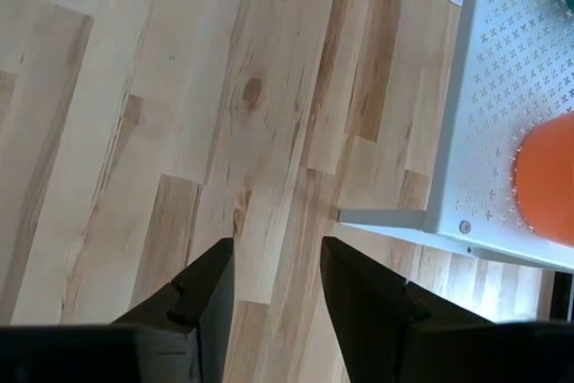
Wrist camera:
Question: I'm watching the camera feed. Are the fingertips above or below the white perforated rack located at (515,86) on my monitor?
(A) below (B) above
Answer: (A) below

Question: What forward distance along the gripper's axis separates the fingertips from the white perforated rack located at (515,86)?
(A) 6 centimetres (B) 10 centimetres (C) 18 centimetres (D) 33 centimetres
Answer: (C) 18 centimetres

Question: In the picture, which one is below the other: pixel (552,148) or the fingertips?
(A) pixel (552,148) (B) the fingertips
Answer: (B) the fingertips

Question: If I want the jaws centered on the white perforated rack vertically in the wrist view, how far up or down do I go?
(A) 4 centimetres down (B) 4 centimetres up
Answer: (B) 4 centimetres up

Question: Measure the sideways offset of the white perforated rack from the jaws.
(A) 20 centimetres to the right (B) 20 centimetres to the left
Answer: (A) 20 centimetres to the right

